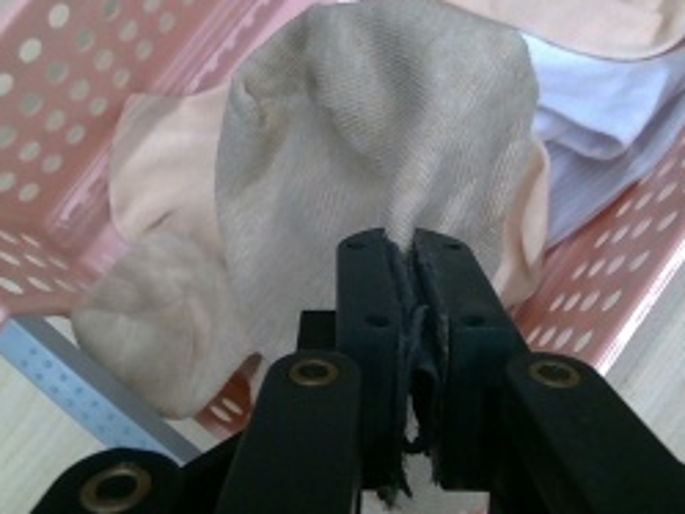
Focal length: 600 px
depth order pixel 664,171 vs pixel 34,350 - farther ... pixel 664,171
camera distance difference pixel 163,94 vs pixel 31,259 ... 34 mm
pixel 111,344 depth ... 195 mm
